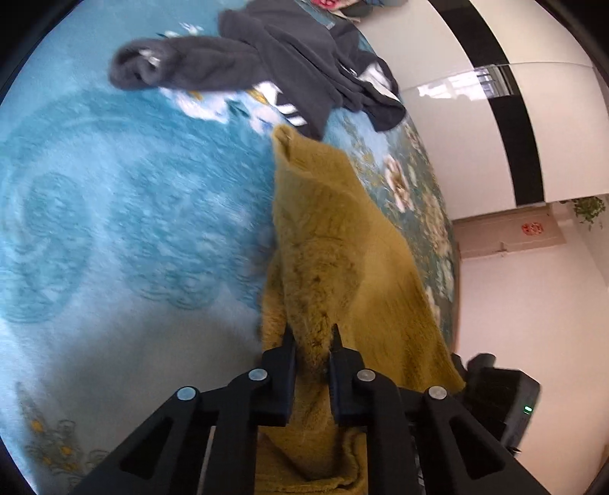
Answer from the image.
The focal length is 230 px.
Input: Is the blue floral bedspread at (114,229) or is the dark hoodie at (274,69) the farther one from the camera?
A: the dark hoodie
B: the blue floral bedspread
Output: A
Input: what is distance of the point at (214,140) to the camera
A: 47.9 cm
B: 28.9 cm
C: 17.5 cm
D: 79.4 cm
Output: C
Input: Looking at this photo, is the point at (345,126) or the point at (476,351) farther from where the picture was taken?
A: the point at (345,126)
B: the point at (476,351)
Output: B
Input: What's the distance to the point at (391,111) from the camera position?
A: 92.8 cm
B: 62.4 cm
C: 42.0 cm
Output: C
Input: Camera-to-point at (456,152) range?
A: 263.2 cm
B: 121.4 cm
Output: B
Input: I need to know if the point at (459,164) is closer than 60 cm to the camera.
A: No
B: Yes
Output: A
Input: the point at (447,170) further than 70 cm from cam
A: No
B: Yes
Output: B
